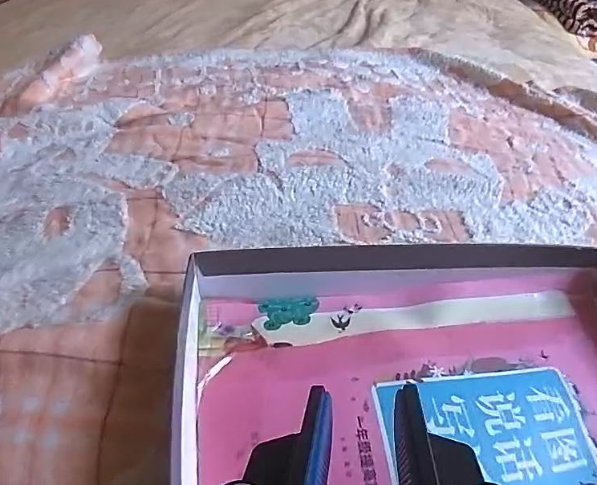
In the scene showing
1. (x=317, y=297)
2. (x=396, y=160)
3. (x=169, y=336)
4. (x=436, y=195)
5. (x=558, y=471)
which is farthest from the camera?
(x=396, y=160)

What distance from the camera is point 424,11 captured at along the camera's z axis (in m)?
0.939

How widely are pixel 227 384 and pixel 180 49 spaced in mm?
558

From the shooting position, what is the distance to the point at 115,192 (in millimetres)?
379

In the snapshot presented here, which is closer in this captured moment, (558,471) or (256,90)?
(558,471)

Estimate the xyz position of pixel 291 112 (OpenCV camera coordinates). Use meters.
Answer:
(-0.009, -0.135, 0.505)

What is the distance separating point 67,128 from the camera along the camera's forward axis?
46.0 cm

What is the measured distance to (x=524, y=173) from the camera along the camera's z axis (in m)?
0.456

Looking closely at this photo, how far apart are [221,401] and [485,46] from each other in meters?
0.797

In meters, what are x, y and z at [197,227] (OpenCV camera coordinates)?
(-0.073, -0.011, 0.353)

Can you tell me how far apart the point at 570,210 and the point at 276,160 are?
274 millimetres

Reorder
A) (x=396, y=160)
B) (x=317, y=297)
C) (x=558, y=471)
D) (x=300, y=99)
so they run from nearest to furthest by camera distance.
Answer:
(x=558, y=471)
(x=317, y=297)
(x=396, y=160)
(x=300, y=99)

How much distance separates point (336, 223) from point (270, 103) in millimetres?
214

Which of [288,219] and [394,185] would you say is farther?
[394,185]

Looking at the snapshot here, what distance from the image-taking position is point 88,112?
48.9cm

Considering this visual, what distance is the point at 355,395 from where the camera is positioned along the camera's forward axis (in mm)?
253

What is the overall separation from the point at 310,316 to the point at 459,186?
8.04 inches

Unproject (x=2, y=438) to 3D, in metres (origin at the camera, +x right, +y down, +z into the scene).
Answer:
(-0.164, 0.100, 0.218)

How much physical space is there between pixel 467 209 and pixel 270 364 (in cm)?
22.3

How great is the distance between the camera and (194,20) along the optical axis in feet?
2.578

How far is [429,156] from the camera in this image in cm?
46.0

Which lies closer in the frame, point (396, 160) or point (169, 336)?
point (169, 336)

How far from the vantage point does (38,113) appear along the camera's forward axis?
484 millimetres
